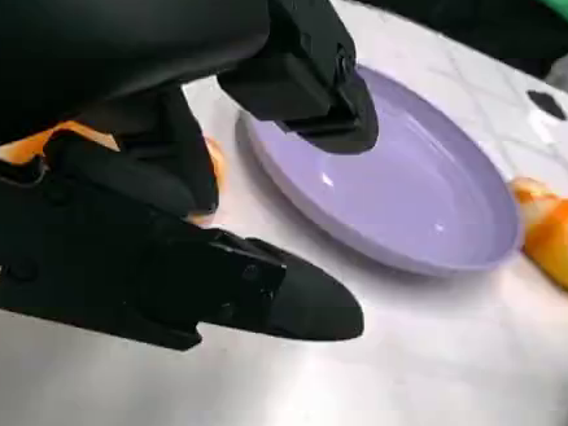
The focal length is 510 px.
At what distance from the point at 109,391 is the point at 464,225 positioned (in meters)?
0.257

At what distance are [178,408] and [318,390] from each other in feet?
0.205

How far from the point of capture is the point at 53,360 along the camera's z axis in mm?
184

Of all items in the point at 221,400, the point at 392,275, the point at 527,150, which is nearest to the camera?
the point at 221,400

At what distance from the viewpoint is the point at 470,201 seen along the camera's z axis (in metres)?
0.374

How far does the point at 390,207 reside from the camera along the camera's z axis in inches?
13.25

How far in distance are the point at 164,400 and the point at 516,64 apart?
0.937m

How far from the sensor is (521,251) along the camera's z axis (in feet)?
1.230

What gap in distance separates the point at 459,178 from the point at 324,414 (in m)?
0.237

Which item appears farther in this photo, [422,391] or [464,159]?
[464,159]

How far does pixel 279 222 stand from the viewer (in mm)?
286

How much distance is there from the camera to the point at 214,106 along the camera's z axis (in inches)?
13.22

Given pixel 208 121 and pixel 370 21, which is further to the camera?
pixel 370 21

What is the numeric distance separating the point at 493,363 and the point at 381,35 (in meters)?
0.408

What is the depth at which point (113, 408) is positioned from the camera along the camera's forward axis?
0.183 metres

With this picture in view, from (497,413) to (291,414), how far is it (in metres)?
0.116

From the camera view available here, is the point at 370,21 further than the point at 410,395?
Yes

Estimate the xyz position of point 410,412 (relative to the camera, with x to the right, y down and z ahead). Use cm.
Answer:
(5.7, 9.1, 23.7)

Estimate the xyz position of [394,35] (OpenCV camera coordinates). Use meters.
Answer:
(0.130, -0.210, 0.592)

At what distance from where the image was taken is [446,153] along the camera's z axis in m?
0.404

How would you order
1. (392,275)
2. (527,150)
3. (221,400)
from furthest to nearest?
1. (527,150)
2. (392,275)
3. (221,400)

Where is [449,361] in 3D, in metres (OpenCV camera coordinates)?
(0.085, 0.077, 0.269)

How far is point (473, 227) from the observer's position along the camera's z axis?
35.2 cm
